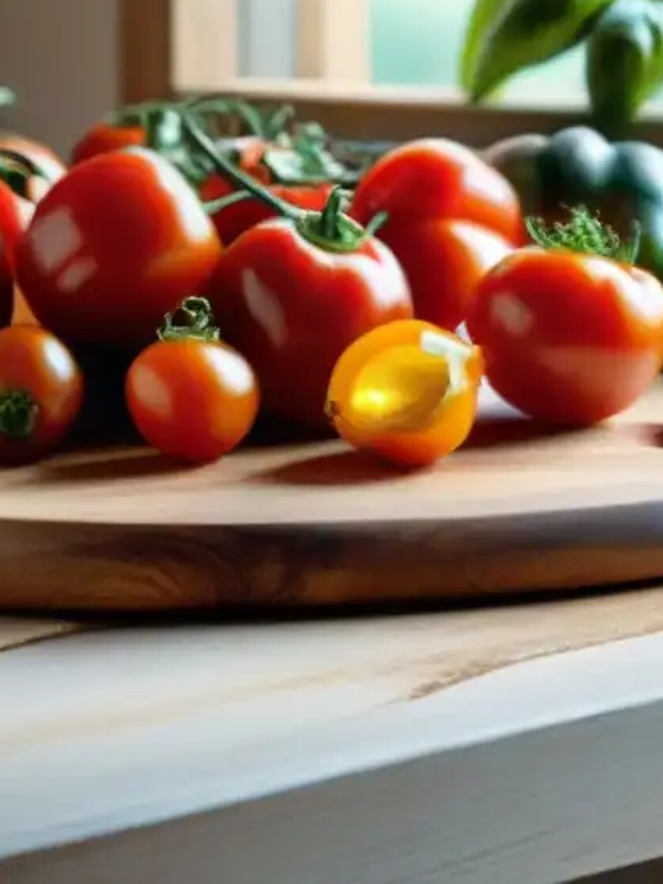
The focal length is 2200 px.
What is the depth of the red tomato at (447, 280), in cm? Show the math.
Edges: (388, 246), (515, 246)
Real size ≈ 6.4 cm
Size in the image = 515 - 388 = 127 px
Depth = focal length · real size / size in the image = 2200 · 6.4 / 127 = 110.9 cm
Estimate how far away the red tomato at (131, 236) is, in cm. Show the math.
Edges: (17, 251), (220, 251)
Real size ≈ 9.3 cm
Size in the image = 220 - 17 = 203 px
Depth = focal length · real size / size in the image = 2200 · 9.3 / 203 = 100.8 cm
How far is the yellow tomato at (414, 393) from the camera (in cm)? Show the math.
Edges: (326, 392), (480, 392)
Real size ≈ 6.2 cm
Size in the image = 480 - 326 = 154 px
Depth = focal length · real size / size in the image = 2200 · 6.2 / 154 = 88.6 cm
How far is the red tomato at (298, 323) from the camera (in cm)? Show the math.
Edges: (389, 249), (262, 410)
Real size ≈ 9.1 cm
Size in the image = √((389 - 262)² + (410 - 249)²) = 205 px
Depth = focal length · real size / size in the image = 2200 · 9.1 / 205 = 97.7 cm
